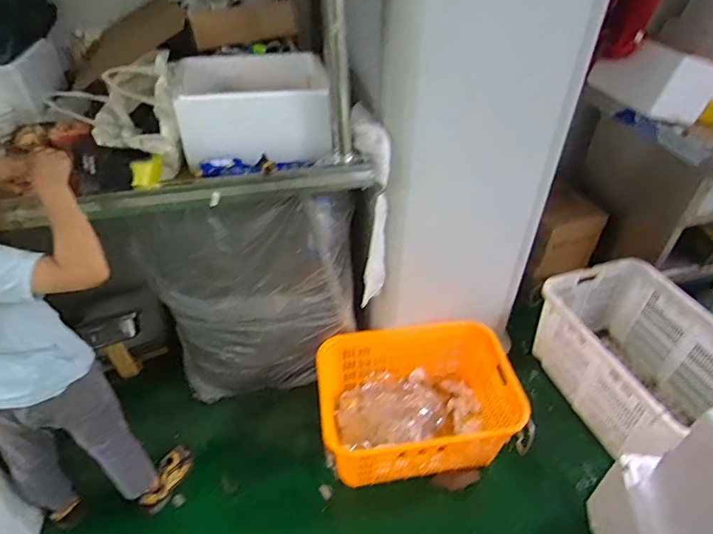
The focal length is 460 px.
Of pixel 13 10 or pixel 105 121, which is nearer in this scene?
pixel 105 121

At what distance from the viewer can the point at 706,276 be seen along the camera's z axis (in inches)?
73.14

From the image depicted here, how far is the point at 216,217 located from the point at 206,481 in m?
0.936

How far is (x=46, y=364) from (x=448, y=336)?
1.171 meters

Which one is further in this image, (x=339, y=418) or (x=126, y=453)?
(x=339, y=418)

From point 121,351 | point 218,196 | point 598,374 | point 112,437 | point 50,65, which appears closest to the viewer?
point 218,196

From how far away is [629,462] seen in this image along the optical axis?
1205 mm

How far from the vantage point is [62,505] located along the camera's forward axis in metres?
1.353

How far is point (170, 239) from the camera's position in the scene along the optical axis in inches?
47.60

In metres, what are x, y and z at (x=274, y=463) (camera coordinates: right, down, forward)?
(-0.289, 0.701, 1.655)

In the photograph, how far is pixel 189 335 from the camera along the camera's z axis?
4.881ft

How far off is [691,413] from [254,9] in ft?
6.708

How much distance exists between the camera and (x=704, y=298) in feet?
5.949

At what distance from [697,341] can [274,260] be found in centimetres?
150.6

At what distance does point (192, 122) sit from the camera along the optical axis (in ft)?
3.347

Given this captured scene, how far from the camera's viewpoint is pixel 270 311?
57.93 inches

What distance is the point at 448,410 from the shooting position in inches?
66.22

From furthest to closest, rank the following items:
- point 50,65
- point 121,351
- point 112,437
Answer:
1. point 121,351
2. point 50,65
3. point 112,437

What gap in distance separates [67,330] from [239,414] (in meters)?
0.831

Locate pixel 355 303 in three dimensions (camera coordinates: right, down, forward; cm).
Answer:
(-0.2, 11.8, 149.4)

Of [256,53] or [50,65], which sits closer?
[256,53]

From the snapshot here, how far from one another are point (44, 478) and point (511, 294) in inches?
63.60

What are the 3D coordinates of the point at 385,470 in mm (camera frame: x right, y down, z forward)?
(88, 621, 1399)
